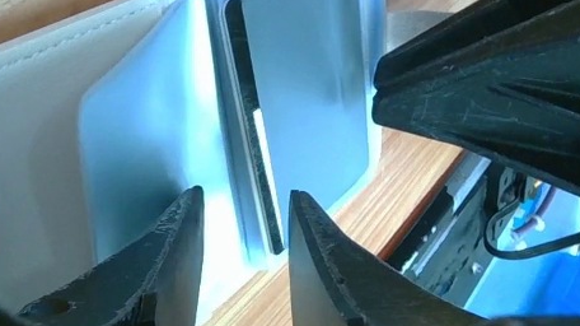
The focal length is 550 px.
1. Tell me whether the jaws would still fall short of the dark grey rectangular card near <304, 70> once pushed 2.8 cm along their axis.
yes
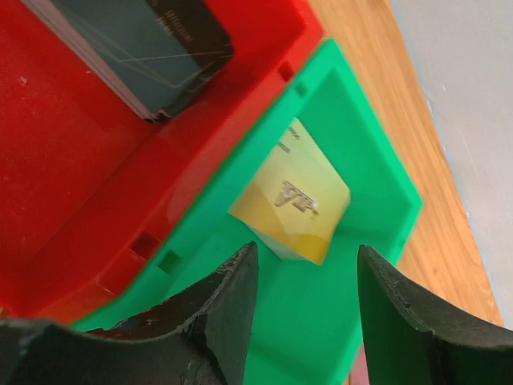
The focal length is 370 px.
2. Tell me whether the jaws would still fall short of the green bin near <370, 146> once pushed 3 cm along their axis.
yes
